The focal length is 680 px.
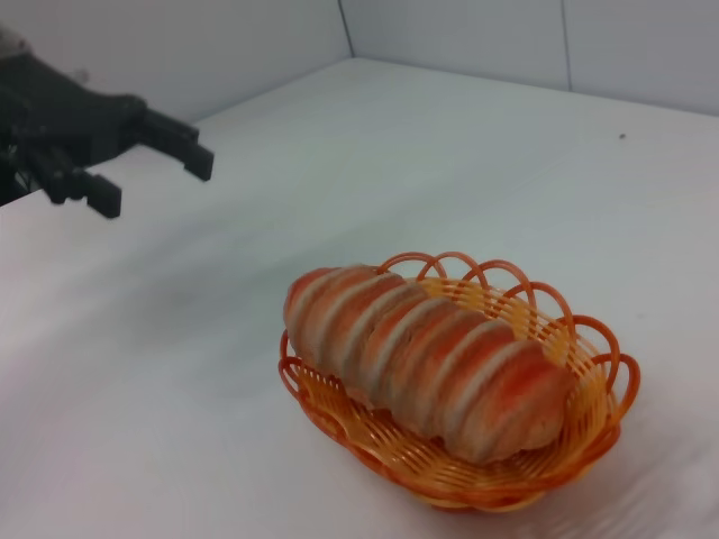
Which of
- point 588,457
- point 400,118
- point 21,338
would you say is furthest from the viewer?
point 400,118

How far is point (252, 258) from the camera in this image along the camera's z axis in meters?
0.524

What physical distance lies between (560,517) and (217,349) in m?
0.240

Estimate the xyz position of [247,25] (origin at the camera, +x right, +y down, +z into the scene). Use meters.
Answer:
(-0.154, -0.317, 0.882)

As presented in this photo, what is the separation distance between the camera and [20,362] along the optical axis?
483 millimetres

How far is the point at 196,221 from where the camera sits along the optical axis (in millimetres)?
617

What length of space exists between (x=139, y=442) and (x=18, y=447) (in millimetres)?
83

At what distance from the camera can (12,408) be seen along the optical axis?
17.16 inches

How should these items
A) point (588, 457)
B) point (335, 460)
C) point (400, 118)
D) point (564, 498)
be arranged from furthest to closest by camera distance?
point (400, 118) > point (335, 460) > point (564, 498) > point (588, 457)

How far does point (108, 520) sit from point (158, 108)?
64.5 centimetres

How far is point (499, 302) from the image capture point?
0.355m

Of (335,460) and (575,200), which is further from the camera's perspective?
(575,200)

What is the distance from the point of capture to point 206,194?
66.5 centimetres

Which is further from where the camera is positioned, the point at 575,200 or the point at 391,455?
the point at 575,200

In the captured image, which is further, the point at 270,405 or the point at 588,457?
the point at 270,405

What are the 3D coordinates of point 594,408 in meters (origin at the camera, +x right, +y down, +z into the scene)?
(0.089, 0.054, 0.267)

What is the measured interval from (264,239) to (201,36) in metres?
0.431

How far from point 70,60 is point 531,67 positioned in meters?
0.523

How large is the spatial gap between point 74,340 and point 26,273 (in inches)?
6.71

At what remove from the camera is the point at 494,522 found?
10.73 inches

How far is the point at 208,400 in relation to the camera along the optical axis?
388mm

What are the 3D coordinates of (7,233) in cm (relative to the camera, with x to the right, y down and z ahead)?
(-38.1, -4.0, 72.9)

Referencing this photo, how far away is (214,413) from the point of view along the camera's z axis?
14.84 inches
